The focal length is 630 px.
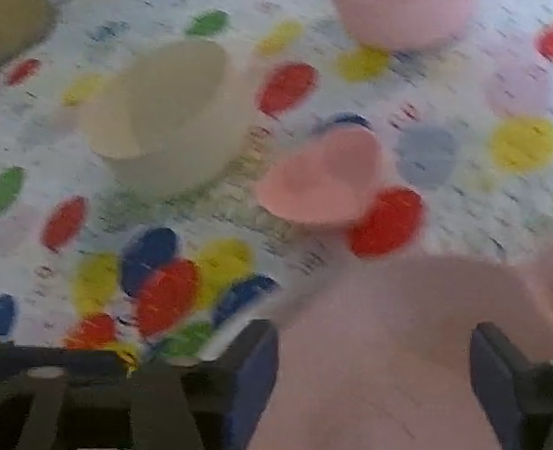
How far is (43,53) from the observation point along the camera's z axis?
2.057ft

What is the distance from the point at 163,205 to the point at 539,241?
24.8 cm

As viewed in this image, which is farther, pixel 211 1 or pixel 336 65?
pixel 211 1

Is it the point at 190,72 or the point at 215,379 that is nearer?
the point at 215,379

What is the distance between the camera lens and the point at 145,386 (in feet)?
0.30

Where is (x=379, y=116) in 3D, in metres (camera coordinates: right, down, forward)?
(0.067, -0.071, 0.408)

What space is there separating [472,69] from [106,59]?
349 mm

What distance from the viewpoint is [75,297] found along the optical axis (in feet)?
1.34

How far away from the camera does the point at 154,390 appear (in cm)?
9.0

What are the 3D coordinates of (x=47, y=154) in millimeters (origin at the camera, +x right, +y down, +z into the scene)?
(-202, -59, 525)

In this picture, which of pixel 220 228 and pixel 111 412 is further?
pixel 220 228

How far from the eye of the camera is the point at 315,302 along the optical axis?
0.29 m

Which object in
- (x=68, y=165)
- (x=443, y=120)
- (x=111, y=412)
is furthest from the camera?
(x=68, y=165)

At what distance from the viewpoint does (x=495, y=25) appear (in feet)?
1.40

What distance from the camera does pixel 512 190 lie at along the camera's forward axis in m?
0.34

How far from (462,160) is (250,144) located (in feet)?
0.49

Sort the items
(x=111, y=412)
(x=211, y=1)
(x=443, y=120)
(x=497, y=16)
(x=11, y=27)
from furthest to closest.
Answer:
(x=11, y=27)
(x=211, y=1)
(x=497, y=16)
(x=443, y=120)
(x=111, y=412)

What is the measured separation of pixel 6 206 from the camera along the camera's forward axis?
1.652ft

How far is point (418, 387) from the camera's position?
0.27m

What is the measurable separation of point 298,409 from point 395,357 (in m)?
0.05

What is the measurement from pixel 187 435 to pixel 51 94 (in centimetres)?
55.9

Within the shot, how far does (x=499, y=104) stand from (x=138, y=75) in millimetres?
261

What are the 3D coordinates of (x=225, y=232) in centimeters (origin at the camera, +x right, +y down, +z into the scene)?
(-3.2, 0.5, 39.6)
